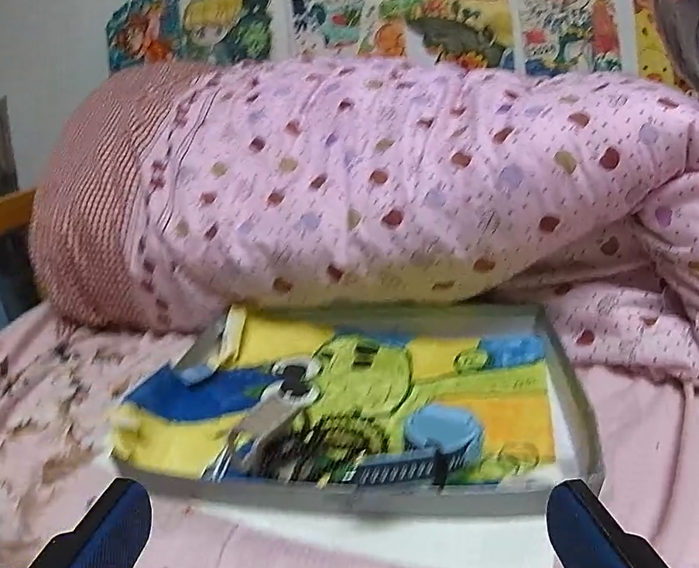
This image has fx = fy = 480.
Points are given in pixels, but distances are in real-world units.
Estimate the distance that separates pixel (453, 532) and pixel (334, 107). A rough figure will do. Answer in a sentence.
Taking depth into account, pixel (453, 532) and pixel (334, 107) are 17 inches apart.
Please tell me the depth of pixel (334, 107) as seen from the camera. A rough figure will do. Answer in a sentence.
Seen from the camera, pixel (334, 107) lies at a depth of 20 inches.
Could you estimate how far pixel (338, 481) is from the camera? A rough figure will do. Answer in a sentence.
The camera sees pixel (338, 481) at a depth of 12 inches.
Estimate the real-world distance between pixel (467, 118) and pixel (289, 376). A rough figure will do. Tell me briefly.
Straight-line distance, pixel (467, 118) to pixel (289, 376): 12 inches.
